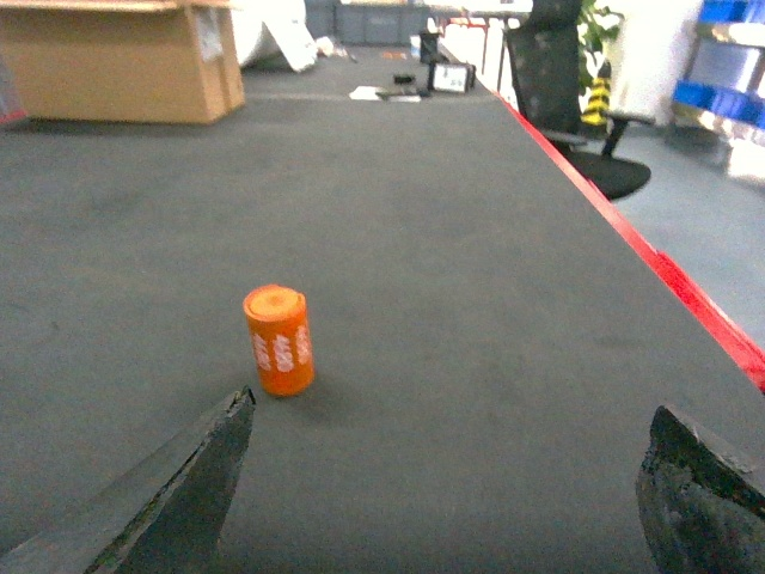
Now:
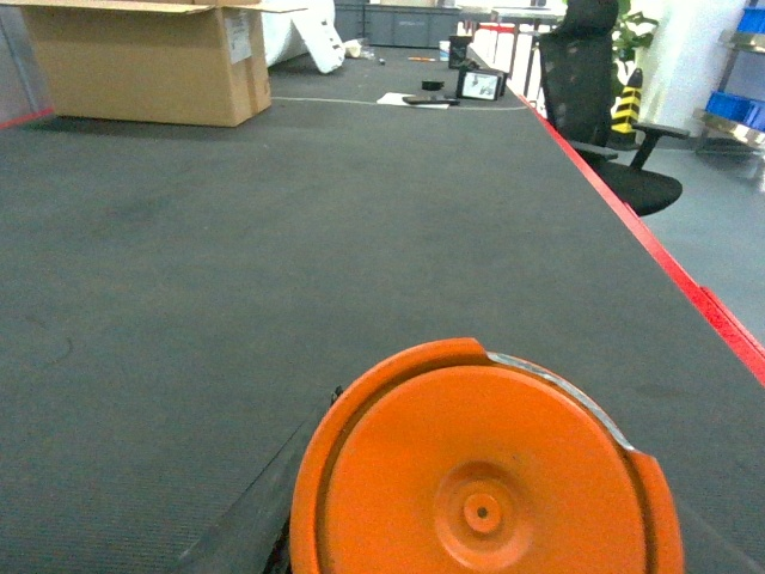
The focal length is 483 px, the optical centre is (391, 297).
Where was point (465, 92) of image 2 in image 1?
[436, 85]
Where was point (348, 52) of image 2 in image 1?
[320, 50]
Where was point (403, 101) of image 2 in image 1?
[375, 95]
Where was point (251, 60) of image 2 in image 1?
[223, 57]
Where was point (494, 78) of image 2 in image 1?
[463, 70]
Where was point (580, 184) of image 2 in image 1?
[547, 166]
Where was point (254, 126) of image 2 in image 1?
[228, 122]
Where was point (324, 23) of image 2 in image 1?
[295, 21]
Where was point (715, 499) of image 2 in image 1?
hidden
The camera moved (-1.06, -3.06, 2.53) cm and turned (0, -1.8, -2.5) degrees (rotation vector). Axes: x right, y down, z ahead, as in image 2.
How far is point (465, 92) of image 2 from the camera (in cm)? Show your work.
Match in image 1: (436, 85)
Lens distortion: small
With the camera's turn undone = (436, 85) rotated by (0, 1.8, 2.5) degrees = (461, 87)
Shift in y = 87 - 92 = -5 px, too small to triangulate
Depth ≈ 153.5 cm
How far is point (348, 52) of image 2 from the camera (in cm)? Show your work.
Match in image 1: (320, 50)
Lens distortion: small
With the camera's turn undone = (320, 50) rotated by (0, 1.8, 2.5) degrees = (346, 48)
Shift in y = 48 - 52 = -4 px, too small to triangulate
Depth ≈ 226.0 cm
